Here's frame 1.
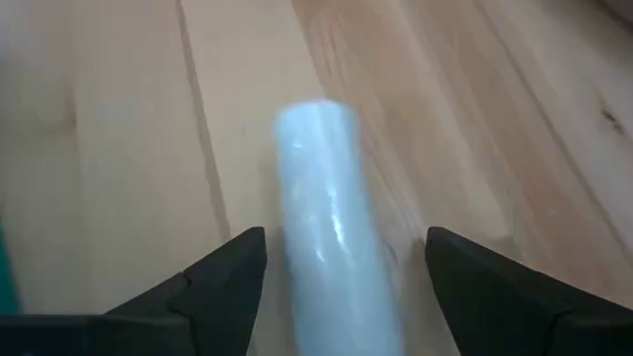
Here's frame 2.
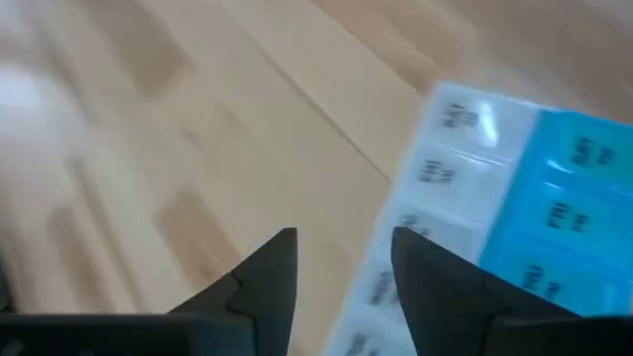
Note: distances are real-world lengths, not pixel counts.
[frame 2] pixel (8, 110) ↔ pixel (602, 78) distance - 18.2 inches
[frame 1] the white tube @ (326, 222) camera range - 3.8 inches
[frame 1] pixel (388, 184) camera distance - 4.6 inches
